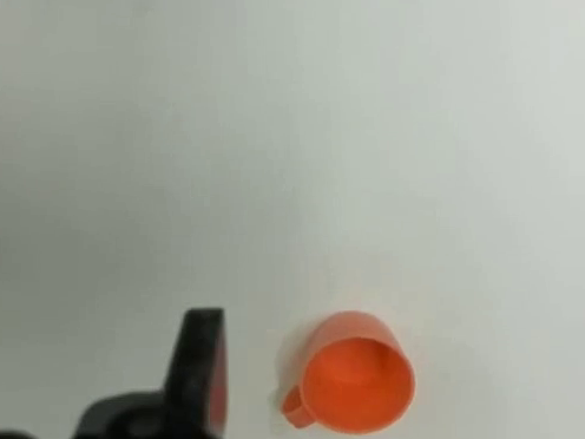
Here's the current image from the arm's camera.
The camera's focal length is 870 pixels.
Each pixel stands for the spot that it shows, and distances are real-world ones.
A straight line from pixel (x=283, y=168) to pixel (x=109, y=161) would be 3.5 inches long.
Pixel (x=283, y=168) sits 17.1 inches from the camera.
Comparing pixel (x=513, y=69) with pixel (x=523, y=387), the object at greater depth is pixel (x=523, y=387).
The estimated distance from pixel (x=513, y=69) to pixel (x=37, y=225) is 10.2 inches.
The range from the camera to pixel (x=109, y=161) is 17.4 inches.
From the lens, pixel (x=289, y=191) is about 17.3 inches away.
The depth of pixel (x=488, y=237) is 17.5 inches.
